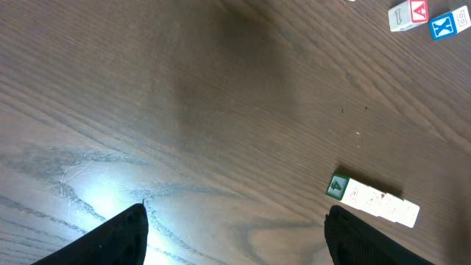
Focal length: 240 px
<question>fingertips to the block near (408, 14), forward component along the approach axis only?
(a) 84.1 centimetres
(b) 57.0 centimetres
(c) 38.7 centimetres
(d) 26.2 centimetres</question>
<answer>(d) 26.2 centimetres</answer>
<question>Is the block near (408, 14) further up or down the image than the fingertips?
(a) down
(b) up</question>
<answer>(b) up</answer>
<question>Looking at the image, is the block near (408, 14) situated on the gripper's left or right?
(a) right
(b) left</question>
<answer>(a) right</answer>
